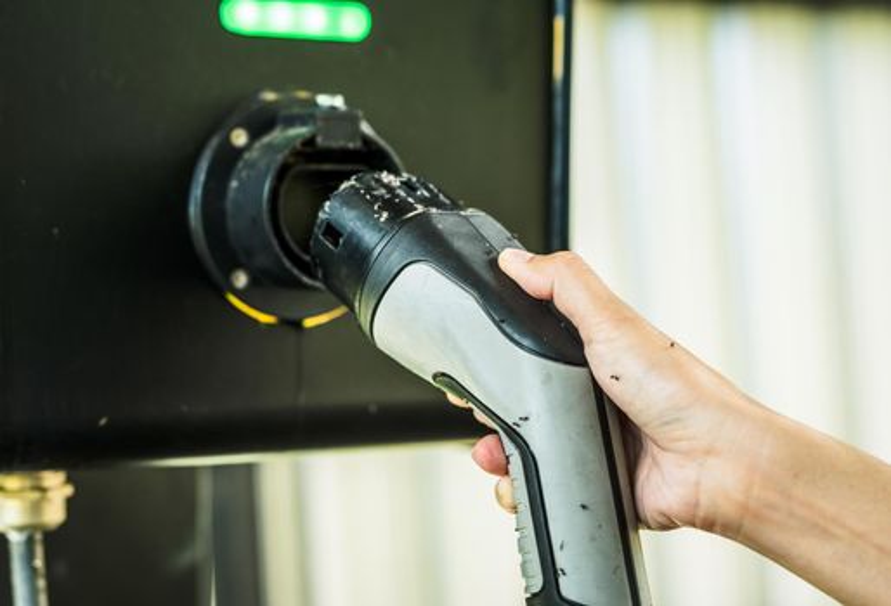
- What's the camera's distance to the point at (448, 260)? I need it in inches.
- About 33.8 inches
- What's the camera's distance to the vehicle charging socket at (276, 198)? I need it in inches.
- About 36.8 inches
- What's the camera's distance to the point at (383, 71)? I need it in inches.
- About 38.4 inches
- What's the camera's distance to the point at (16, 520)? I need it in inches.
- About 37.1 inches
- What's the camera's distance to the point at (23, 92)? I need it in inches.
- About 35.3 inches
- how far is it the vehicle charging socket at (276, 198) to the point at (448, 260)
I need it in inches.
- About 4.4 inches
